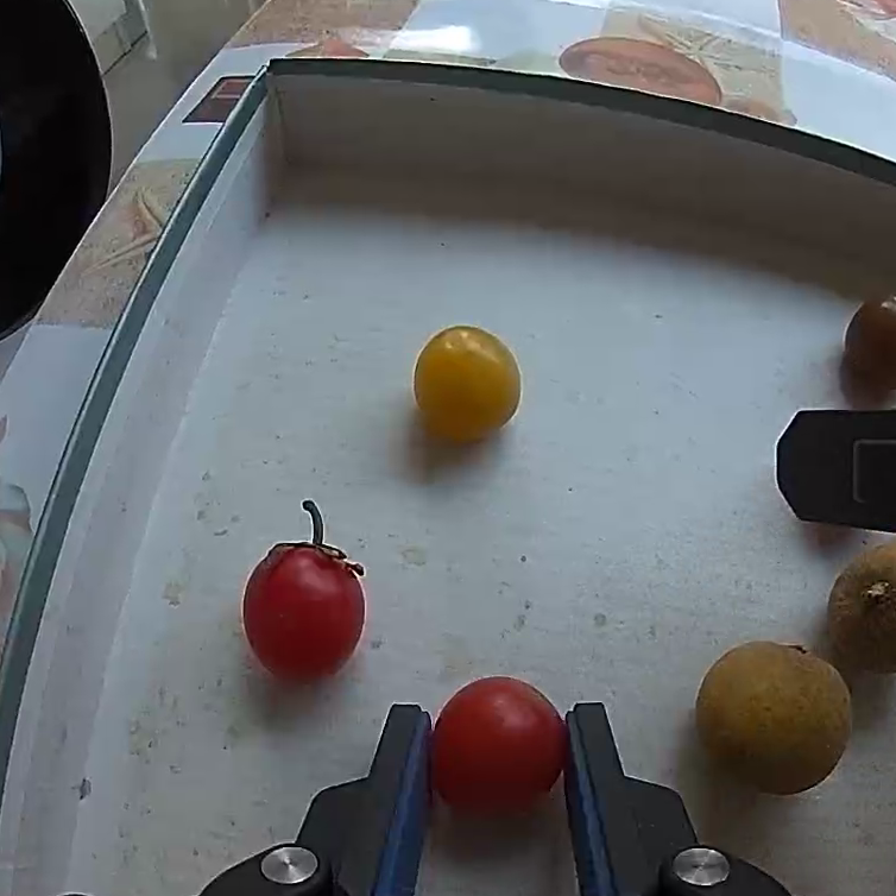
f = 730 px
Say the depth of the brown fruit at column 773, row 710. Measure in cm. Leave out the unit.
11.2
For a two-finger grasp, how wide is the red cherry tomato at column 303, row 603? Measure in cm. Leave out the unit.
2.1
